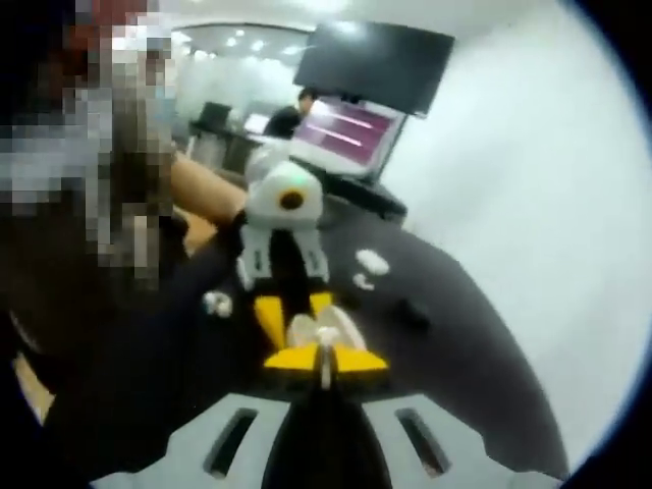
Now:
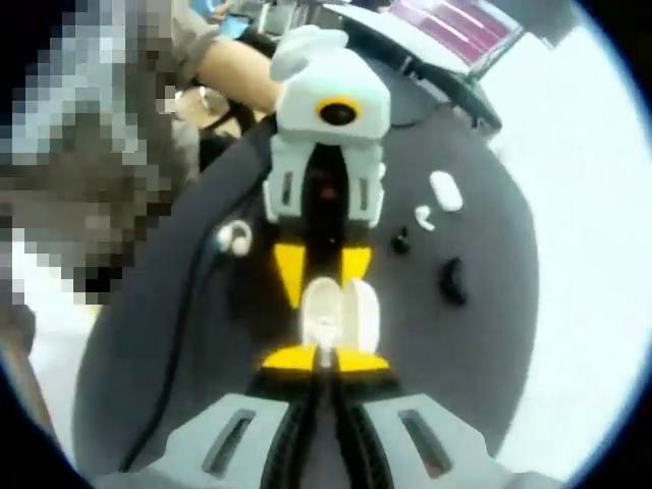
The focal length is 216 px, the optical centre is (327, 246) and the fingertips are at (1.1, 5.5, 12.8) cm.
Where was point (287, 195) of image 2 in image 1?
[259, 264]
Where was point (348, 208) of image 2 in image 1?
[306, 270]
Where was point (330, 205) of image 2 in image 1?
[288, 277]
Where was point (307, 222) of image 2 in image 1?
[277, 282]
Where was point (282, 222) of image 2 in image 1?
[257, 284]
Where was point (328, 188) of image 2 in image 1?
[283, 266]
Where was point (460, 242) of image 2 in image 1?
[401, 293]
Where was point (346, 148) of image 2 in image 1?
[295, 231]
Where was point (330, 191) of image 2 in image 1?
[285, 268]
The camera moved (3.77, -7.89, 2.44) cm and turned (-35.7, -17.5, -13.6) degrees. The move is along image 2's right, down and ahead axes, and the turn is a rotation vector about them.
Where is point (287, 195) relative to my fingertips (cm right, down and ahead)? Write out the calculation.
Match in image 1: (259, 264)
Lens distortion: small
Corrected for the turn = (259, 264) rotated by (35.7, 17.5, 13.6) degrees = (338, 108)
Shift in y = 108 - 195 = -87 px
Pixels from centre = 108 - 246 = -138 px
Depth = (focal length · move down - pixels from centre · move ahead) / shift = (216 · (-7.89) - (-138) · 2.44) / (-87) = (-1704.24 - (-336.72)) / (-87) = -1367.52 / (-87) = 15.7 cm
Right of the camera ≈ -3.0 cm
Down from the camera ≈ -3.9 cm
Offset = (right, down, depth) - fingertips = (-3.0, -3.9, 15.7) - (1.1, 5.5, 12.8) = (-4.1, -9.4, 2.9) cm
Would closing now pinch that exact spot? no
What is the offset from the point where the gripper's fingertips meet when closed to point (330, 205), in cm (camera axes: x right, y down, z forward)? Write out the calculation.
Match in image 1: (288, 277)
Lens distortion: small
Corrected for the turn = (288, 277) rotated by (35.7, 17.5, 13.6) degrees = (367, 131)
Shift in y = 131 - 205 = -74 px
Pixels from centre = 131 - 246 = -115 px
Depth = (focal length · move down - pixels from centre · move ahead) / shift = (216 · (-7.89) - (-115) · 2.44) / (-74) = (-1704.24 - (-280.6)) / (-74) = -1423.64 / (-74) = 19.2 cm
Right of the camera ≈ 0.3 cm
Down from the camera ≈ -3.8 cm
Offset = (right, down, depth) - fingertips = (0.3, -3.8, 19.2) - (1.1, 5.5, 12.8) = (-0.8, -9.3, 6.4) cm
Would closing now pinch that exact spot? no
